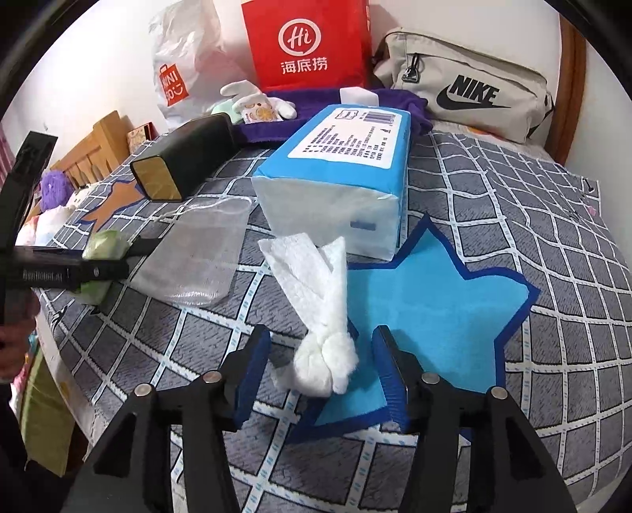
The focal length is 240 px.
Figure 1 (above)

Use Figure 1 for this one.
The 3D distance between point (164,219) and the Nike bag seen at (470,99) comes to 49 cm.
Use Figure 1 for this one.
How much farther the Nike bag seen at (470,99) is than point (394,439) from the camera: 20 cm.
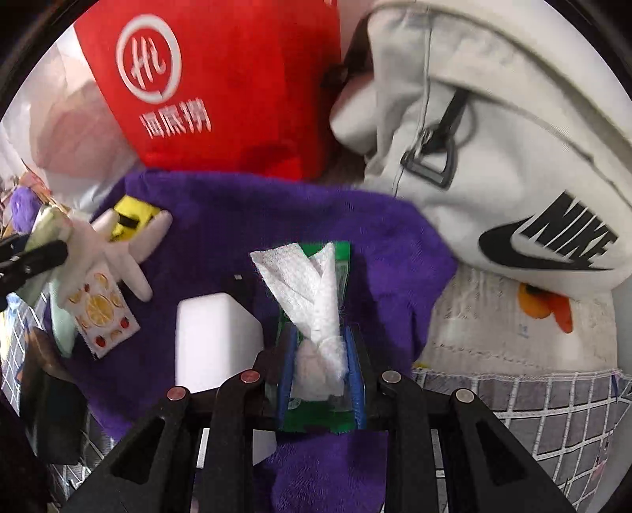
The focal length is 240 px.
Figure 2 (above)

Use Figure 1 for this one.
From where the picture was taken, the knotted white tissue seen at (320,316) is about 12 cm away.
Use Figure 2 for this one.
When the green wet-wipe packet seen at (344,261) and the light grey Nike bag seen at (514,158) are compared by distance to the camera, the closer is the light grey Nike bag.
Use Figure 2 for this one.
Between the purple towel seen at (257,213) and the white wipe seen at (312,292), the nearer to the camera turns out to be the white wipe.
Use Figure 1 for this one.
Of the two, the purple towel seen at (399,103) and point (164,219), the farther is the purple towel seen at (399,103).
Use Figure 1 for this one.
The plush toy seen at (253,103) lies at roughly 30 cm from the camera.
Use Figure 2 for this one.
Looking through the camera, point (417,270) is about 13 cm away.
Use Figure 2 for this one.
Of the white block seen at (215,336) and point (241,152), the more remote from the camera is point (241,152).
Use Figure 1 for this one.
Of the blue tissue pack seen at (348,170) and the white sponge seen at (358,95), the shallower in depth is the blue tissue pack.
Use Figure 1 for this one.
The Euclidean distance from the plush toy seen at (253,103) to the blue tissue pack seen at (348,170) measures 29 cm.
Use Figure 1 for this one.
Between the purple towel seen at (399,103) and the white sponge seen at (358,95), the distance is 15 cm.
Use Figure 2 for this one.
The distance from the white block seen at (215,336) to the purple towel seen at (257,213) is 12 cm.
